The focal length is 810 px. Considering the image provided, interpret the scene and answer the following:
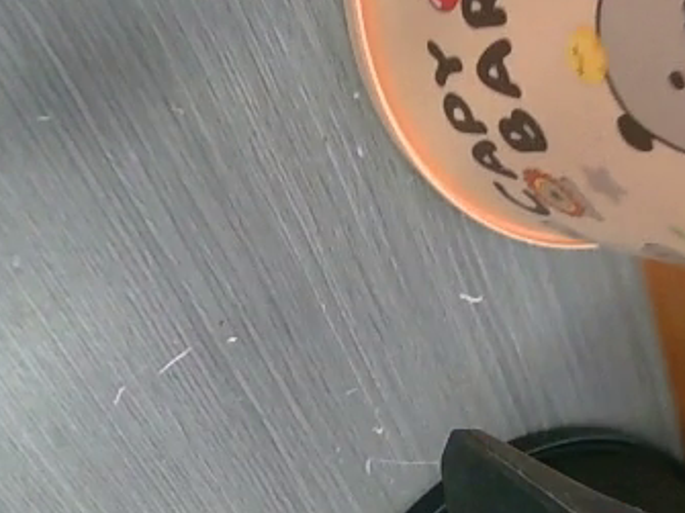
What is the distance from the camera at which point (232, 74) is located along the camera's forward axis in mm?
301

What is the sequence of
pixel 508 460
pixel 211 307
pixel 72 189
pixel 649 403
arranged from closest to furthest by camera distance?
pixel 508 460 < pixel 72 189 < pixel 211 307 < pixel 649 403

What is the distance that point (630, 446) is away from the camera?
1.387ft

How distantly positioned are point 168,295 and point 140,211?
3.5 centimetres

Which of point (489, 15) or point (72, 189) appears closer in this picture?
point (489, 15)

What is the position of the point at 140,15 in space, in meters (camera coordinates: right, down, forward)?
(-0.071, -0.084, 0.282)

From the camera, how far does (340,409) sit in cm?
35.7

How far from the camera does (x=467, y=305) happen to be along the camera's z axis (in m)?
0.372

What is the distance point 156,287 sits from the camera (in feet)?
1.005

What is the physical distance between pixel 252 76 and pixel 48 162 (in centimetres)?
8.2

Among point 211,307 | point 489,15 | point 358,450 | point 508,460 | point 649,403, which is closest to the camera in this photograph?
point 508,460

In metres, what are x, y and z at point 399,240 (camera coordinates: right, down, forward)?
(0.023, -0.006, 0.348)

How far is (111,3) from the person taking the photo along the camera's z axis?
0.277m

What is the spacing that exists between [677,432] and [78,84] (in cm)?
35.5

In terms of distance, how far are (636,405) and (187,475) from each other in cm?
23.9

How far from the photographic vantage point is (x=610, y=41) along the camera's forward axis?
210mm

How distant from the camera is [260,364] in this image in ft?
1.095

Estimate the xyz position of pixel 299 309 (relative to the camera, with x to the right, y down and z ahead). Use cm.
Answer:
(-1.8, 2.2, 33.6)

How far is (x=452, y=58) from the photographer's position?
0.266m

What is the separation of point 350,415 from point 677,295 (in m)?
0.162

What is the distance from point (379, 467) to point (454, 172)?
0.473ft

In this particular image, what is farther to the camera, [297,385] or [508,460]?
[297,385]

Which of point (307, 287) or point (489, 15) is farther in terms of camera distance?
point (307, 287)
